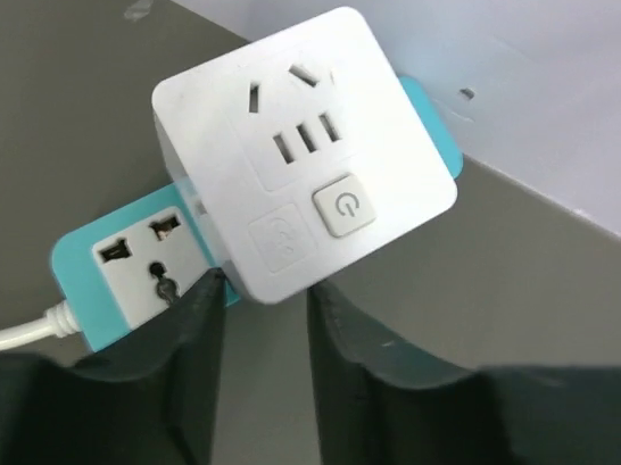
Prompt: Relative to the gripper, how far over to the left or right is the white cube adapter at [303, 155] in cm? Leave out the unit. Positive means right.
Response: +0.9

Prompt: Relative to the gripper, how far over to the left or right is the teal power strip at [119, 279] in cm? Leave out the unit. Positive means right.
Response: -5.1

